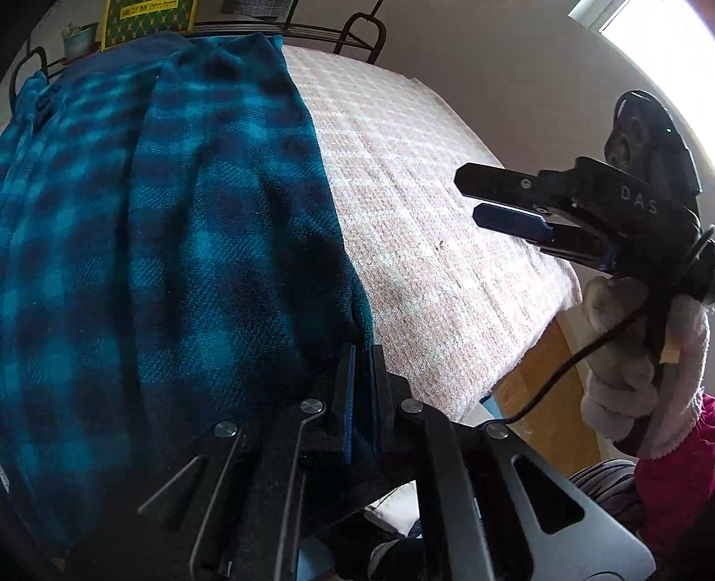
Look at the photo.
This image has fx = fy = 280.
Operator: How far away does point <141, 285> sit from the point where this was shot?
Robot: 10.7 centimetres.
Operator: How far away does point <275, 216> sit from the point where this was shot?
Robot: 16.3 centimetres.
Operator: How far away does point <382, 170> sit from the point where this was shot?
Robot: 28.1 centimetres.
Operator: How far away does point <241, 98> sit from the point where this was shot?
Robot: 20.1 centimetres.
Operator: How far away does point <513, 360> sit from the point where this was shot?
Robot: 24.5 centimetres.
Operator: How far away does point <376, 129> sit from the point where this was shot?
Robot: 32.2 centimetres.
